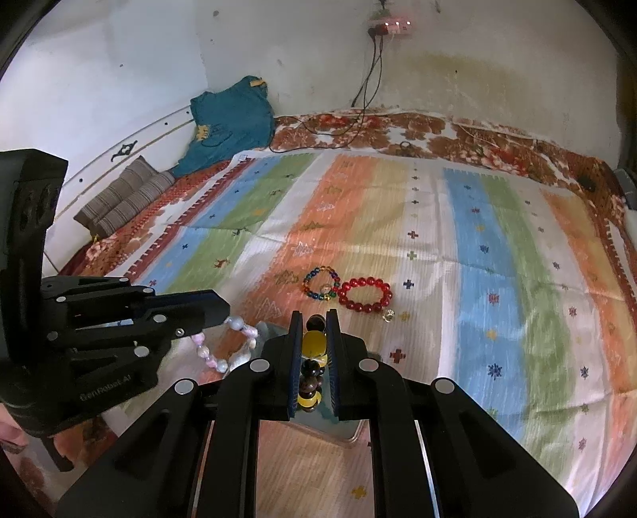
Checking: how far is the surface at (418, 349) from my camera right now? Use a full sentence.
From where the picture was taken, the surface at (418, 349) is about 27 centimetres away.
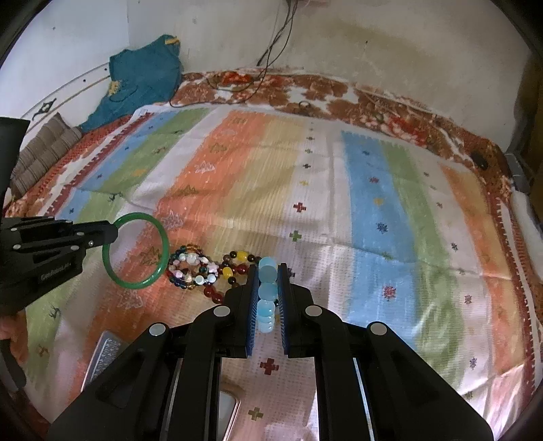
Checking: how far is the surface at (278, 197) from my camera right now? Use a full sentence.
From where the picture was taken, the surface at (278, 197) is about 33 centimetres away.
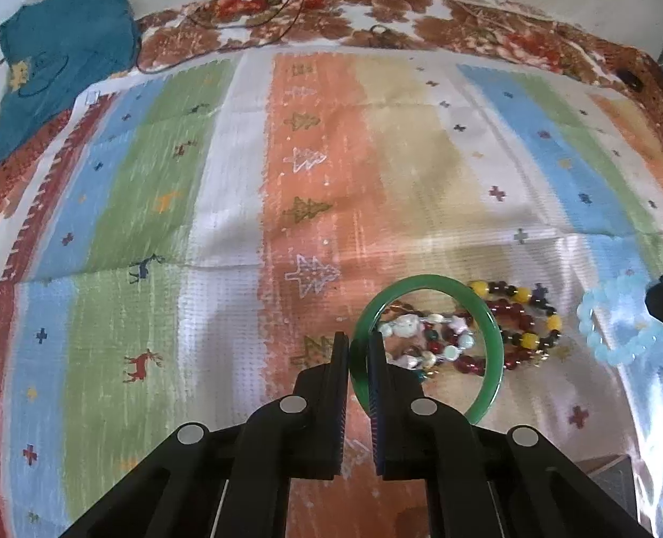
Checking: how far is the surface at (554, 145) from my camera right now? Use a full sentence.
From where the picture was taken, the surface at (554, 145) is about 35 centimetres away.
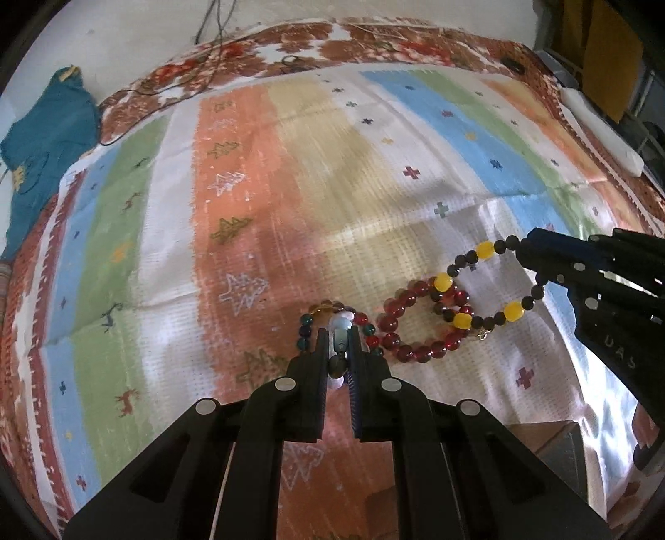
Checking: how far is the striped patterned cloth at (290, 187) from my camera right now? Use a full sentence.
From where the picture was taken, the striped patterned cloth at (290, 187) is about 24 centimetres away.
